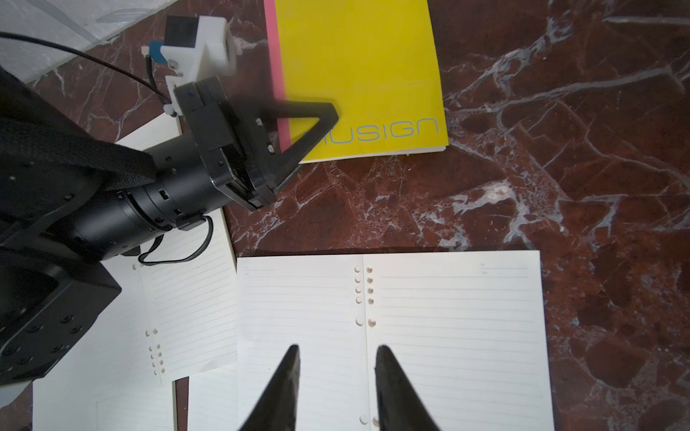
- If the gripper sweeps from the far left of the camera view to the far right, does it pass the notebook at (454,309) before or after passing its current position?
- after
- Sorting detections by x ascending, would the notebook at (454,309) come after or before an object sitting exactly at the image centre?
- after
